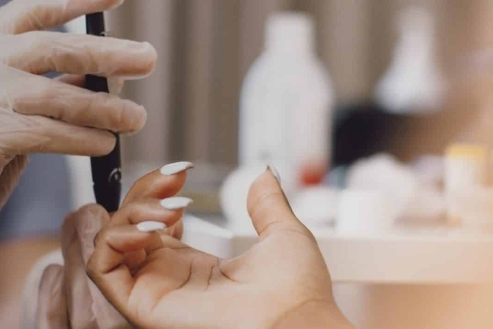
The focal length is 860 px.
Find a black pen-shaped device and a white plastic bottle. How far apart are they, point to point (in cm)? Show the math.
Black pen-shaped device: at (109, 161), depth ≈ 46.4 cm
White plastic bottle: at (286, 102), depth ≈ 93.9 cm
Offset across the image ≈ 13.1 cm
Depth offset = 93.9 - 46.4 = 47.5 cm
Total distance = √(offset across the image² + depth offset²) = √(13.1² + 47.5²) = 49.3 cm
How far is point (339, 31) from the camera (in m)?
1.290
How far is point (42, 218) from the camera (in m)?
0.859
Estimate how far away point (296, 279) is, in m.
0.394
